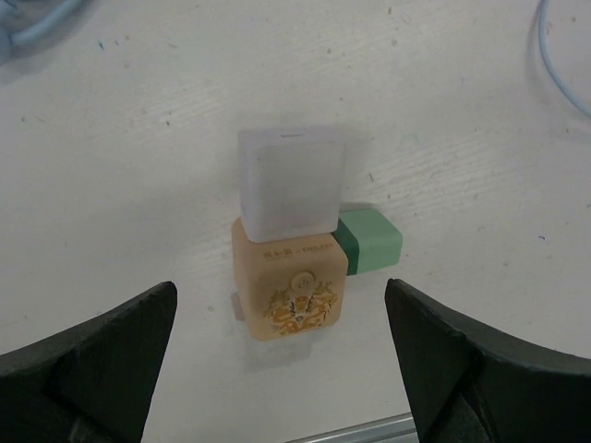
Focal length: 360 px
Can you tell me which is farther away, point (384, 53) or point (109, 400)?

Point (384, 53)

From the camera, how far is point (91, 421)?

~86 millimeters

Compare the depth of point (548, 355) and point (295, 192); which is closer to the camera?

Point (548, 355)

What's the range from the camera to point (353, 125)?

~245 millimeters

